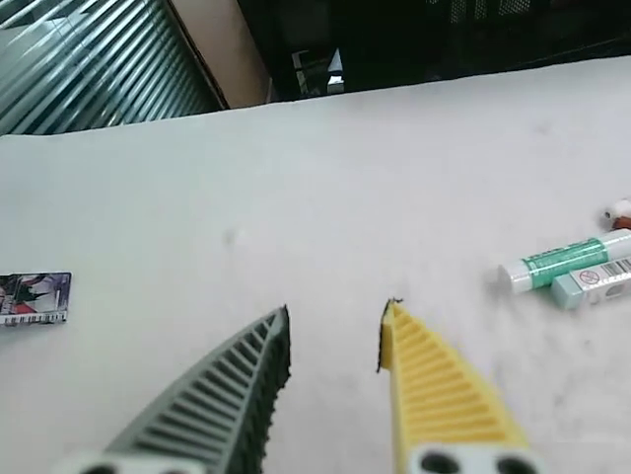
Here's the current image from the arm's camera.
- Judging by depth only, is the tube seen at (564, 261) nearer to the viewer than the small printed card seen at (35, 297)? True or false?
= True.
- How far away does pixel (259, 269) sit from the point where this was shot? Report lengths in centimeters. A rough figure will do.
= 33
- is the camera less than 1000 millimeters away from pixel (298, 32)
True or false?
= False.
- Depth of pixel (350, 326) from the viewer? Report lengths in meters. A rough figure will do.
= 0.28
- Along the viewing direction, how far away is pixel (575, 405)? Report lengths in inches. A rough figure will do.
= 9
